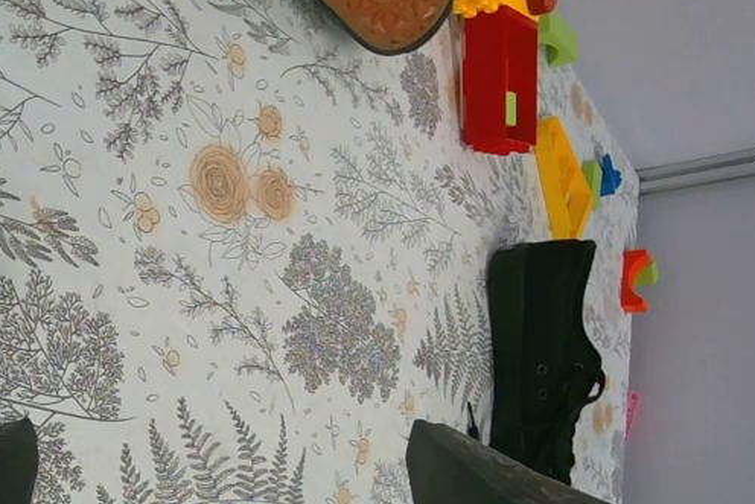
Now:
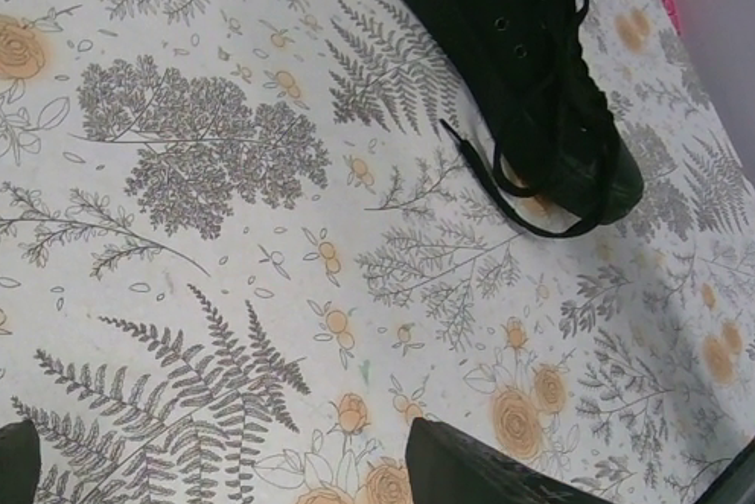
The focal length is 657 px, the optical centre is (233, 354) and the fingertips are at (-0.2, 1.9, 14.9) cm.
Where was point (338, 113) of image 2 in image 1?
[417, 358]
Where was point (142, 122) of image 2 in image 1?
[314, 289]
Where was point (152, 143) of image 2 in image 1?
[312, 307]
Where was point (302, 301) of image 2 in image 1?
[333, 469]
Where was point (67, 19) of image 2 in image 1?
[312, 196]
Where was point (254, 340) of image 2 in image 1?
[295, 477]
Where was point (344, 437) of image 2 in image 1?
out of view
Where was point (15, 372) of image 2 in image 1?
[163, 403]
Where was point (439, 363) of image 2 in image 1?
out of view
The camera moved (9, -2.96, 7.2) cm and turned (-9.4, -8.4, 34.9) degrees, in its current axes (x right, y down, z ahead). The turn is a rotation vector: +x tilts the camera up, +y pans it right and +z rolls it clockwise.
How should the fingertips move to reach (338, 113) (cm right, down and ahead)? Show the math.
In image 1: (417, 358)
Lens distortion: small
With the camera's turn undone = (417, 358) rotated by (9.4, 8.4, -34.9) degrees = (459, 108)
Shift in x = 459 - 338 = 121 px
Pixels from centre = 459 - 233 = 226 px
Depth = (focal length * move right - pixels from centre * move ahead) / shift = (657 * 9 - 226 * 7.2) / 121 = (5913 - 1627.2) / 121 = 4285.8 / 121 = 35.4 cm
Right of the camera = (x - centre x) * depth / focal length = (338 - 233) * 35.4 / 657 = 5.7 cm
Down from the camera = (y - centre y) * depth / focal length = (113 - 354) * 35.4 / 657 = -13.0 cm
From the fingertips = (right, down, depth) - fingertips = (5.7, -13.0, 35.4) - (-0.2, 1.9, 14.9) = (5.9, -14.9, 20.5) cm
Is that point where the fingertips would close? no
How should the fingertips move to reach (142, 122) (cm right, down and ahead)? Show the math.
In image 1: (314, 289)
Lens distortion: small
With the camera's turn undone = (314, 289) rotated by (9.4, 8.4, -34.9) degrees = (324, 114)
Shift in x = 324 - 142 = 182 px
Pixels from centre = 324 - 233 = 91 px
Depth = (focal length * move right - pixels from centre * move ahead) / shift = (657 * 9 - 91 * 7.2) / 182 = (5913 - 655.2) / 182 = 5257.8 / 182 = 28.9 cm
Right of the camera = (x - centre x) * depth / focal length = (142 - 233) * 28.9 / 657 = -4.0 cm
Down from the camera = (y - centre y) * depth / focal length = (122 - 354) * 28.9 / 657 = -10.2 cm
From the fingertips = (right, down, depth) - fingertips = (-4.0, -10.2, 28.9) - (-0.2, 1.9, 14.9) = (-3.8, -12.1, 14.0) cm
Is that point where the fingertips would close? no
